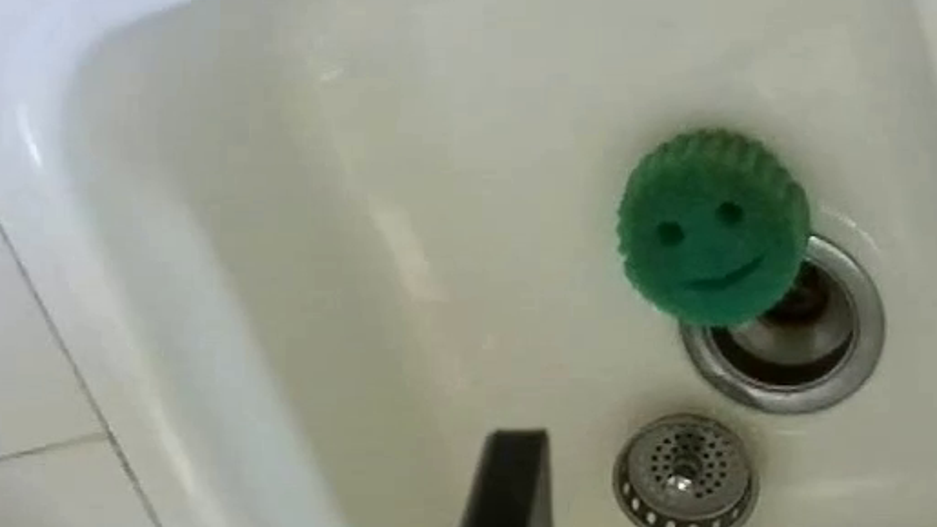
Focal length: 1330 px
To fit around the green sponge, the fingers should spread 10 cm.
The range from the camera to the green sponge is 67 cm.
